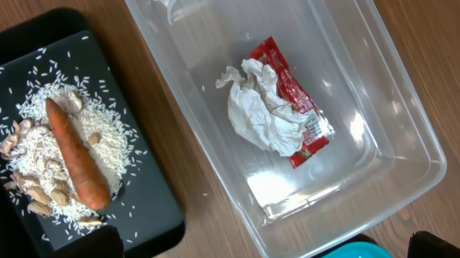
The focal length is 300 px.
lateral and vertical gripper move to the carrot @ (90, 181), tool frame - 19 centimeters left, 11 centimeters down
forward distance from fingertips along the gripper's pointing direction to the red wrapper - 21 centimeters
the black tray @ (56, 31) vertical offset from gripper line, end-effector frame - 3 centimeters up
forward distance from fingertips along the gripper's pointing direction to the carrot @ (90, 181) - 19 centimeters
